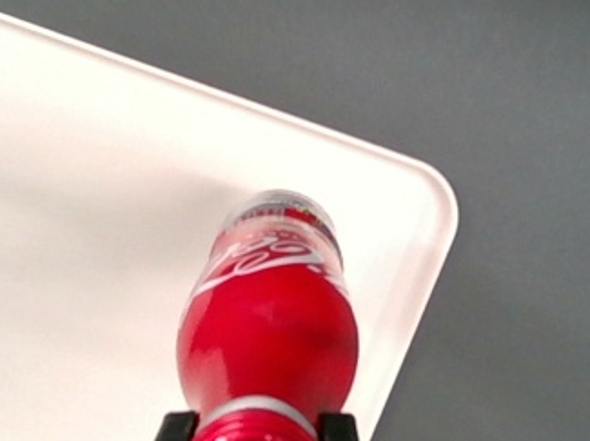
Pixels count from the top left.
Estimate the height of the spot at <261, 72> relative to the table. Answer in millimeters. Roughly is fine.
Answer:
0mm
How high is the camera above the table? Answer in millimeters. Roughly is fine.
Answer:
385mm
